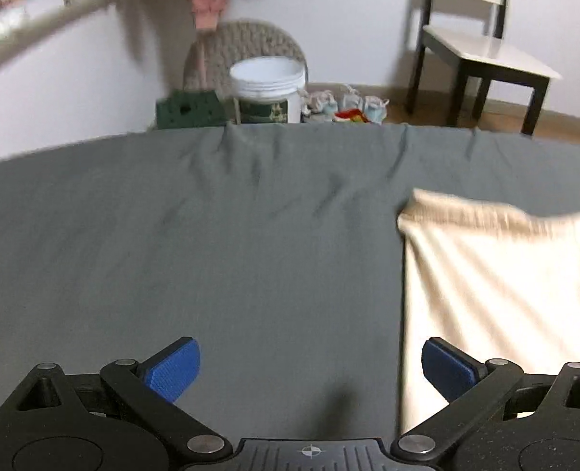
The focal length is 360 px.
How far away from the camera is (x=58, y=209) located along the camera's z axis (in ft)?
0.916

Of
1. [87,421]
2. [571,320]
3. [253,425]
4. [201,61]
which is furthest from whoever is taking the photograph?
[201,61]

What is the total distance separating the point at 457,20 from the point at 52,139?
1463 mm

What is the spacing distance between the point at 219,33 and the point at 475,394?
4.896 ft

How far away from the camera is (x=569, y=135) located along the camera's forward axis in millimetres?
1393

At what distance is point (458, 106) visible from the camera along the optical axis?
100.9cm

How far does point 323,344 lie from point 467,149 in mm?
265

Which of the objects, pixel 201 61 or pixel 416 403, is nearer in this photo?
pixel 416 403

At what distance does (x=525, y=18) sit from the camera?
1120 millimetres

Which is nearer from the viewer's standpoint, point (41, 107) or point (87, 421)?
point (87, 421)

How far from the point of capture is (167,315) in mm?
206

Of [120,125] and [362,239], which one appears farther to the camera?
[120,125]

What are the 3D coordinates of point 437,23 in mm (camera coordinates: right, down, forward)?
(576, -869, 1195)

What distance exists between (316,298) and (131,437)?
0.533 feet

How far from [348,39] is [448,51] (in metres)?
0.494

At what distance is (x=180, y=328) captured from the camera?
0.659 ft

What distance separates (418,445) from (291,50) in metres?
1.498

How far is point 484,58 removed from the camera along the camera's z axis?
871 millimetres

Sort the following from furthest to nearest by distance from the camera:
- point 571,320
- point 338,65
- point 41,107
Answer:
point 338,65
point 41,107
point 571,320

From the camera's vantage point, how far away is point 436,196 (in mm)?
269

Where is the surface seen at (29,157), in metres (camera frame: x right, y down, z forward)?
(-0.319, -0.100, 0.351)

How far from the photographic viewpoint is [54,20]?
1.872 ft

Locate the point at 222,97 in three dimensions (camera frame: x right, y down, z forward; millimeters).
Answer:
(-231, -468, 1153)
